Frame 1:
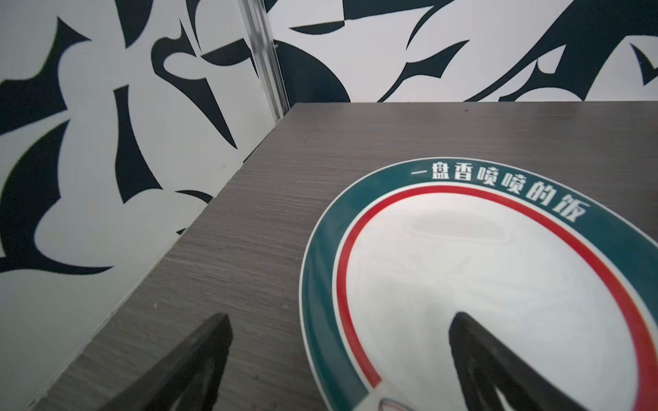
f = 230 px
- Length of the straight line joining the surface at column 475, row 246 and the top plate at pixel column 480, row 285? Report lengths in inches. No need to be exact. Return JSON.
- {"answer_in": 1}
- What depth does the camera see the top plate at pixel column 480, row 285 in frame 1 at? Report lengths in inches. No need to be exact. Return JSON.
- {"answer_in": 6}
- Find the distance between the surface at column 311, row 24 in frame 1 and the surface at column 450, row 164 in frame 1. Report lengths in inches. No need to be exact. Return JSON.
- {"answer_in": 14}
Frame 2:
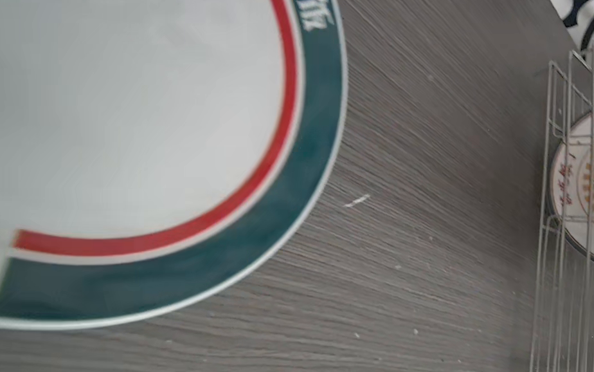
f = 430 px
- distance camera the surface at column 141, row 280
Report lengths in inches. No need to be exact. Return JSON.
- {"answer_in": 7}
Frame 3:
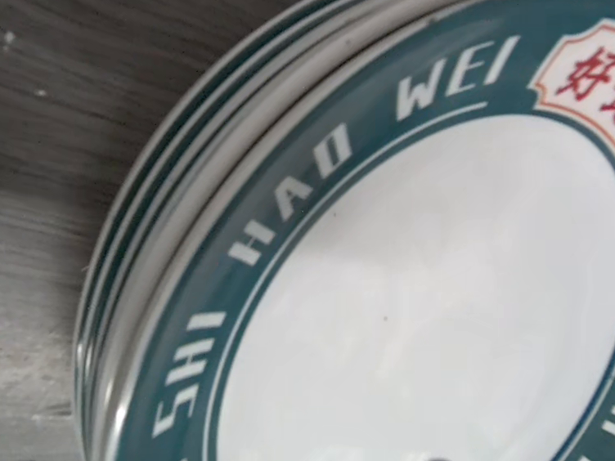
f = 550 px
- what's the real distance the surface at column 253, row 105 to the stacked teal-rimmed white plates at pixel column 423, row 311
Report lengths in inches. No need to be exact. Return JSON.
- {"answer_in": 3}
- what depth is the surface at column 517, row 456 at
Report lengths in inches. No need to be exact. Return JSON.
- {"answer_in": 8}
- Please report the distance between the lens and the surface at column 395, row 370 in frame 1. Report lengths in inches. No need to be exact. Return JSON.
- {"answer_in": 5}
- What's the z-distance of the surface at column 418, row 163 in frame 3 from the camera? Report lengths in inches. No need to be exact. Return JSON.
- {"answer_in": 5}
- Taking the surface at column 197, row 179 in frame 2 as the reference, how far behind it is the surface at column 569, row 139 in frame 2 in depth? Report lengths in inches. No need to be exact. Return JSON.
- {"answer_in": 6}
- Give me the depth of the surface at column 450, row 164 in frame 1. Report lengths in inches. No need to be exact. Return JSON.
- {"answer_in": 8}
